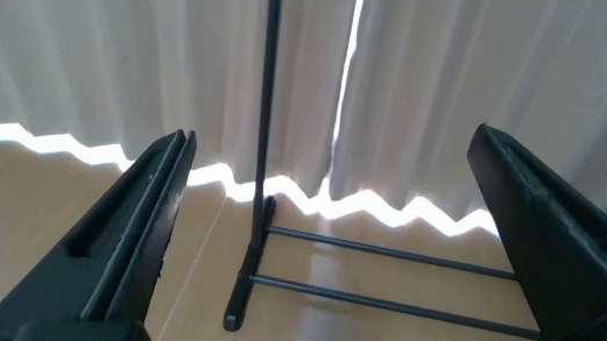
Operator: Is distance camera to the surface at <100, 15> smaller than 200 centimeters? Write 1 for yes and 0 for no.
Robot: 1
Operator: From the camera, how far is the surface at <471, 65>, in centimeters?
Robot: 85.1 centimeters.
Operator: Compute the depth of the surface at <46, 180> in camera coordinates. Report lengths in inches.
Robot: 42.6 inches.
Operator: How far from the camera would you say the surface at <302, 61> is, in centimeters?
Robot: 92.6 centimeters.
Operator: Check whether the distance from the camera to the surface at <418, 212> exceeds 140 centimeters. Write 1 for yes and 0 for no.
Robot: 0
